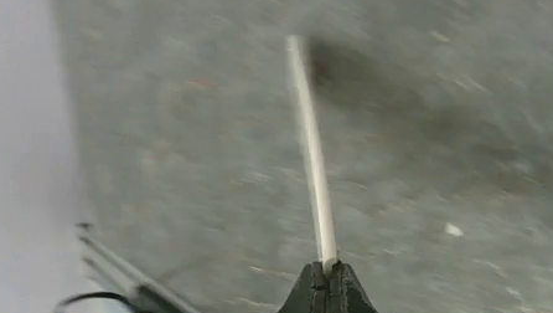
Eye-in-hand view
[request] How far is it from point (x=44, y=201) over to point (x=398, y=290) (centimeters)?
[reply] approx 57.1 centimeters
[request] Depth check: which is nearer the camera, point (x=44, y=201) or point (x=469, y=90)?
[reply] Point (x=469, y=90) is nearer.
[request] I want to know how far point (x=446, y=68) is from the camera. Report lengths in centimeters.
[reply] About 19.5 centimeters from the camera.
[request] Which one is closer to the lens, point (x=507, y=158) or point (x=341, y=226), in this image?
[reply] point (x=507, y=158)
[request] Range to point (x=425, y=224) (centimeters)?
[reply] Maybe 21.5 centimeters.
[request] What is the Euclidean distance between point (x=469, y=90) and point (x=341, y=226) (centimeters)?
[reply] I get 10.1 centimeters.
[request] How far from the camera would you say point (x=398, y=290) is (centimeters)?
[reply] Approximately 23.4 centimeters.
